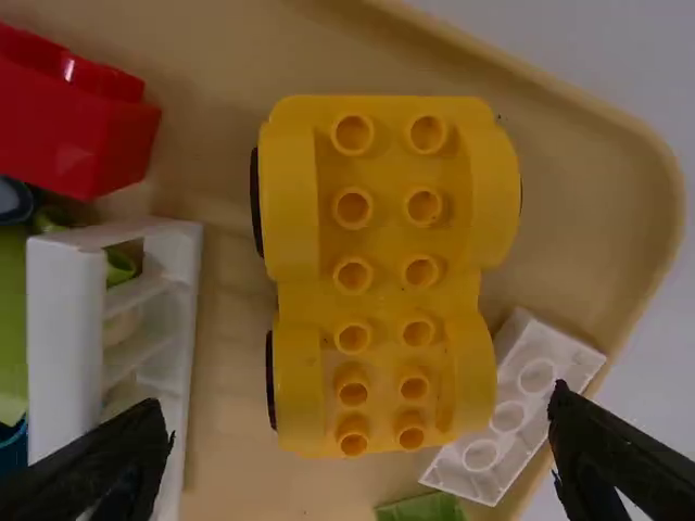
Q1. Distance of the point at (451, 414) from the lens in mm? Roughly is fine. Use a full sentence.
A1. In this image, the depth of the point at (451, 414) is roughly 111 mm.

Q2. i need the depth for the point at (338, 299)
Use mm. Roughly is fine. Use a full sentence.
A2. The distance from the camera to the point at (338, 299) is 104 mm.

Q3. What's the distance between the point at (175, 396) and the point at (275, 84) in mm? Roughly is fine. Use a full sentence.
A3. The distance separating the point at (175, 396) and the point at (275, 84) is roughly 88 mm.

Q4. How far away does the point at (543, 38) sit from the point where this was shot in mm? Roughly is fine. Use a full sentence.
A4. From the viewpoint of this photo, the point at (543, 38) is 118 mm away.

